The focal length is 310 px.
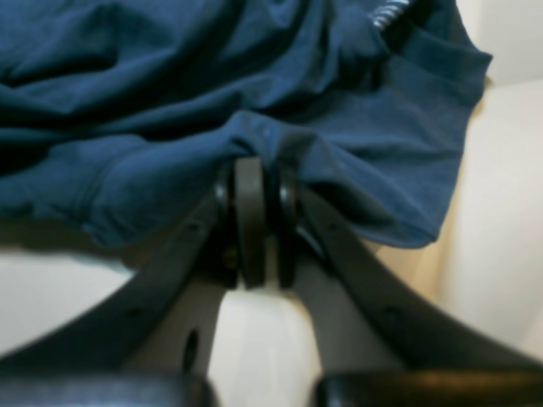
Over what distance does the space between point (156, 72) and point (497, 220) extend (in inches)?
9.13

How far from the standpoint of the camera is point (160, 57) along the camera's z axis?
0.149 meters

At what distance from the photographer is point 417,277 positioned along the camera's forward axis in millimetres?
196

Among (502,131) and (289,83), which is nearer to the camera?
(289,83)

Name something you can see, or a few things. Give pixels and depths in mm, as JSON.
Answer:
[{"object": "t-shirt", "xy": [129, 113], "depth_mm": 155}]

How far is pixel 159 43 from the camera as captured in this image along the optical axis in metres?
0.152

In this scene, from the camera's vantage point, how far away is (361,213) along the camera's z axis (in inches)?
5.59

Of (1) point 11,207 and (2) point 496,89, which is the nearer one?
(1) point 11,207

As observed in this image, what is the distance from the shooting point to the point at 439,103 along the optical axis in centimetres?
19.3

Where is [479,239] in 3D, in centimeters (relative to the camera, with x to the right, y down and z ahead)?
(13.8, 2.4, 20.8)

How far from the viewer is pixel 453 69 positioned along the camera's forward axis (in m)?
0.193

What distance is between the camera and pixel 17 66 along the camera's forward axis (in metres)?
0.145

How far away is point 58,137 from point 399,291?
0.161 metres

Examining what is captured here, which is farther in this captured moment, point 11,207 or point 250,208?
point 11,207

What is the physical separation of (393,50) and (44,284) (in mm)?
242

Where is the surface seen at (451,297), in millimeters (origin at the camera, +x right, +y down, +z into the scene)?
(114, 60, 197)

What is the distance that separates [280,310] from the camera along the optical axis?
0.180 m

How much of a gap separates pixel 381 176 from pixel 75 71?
0.161 m
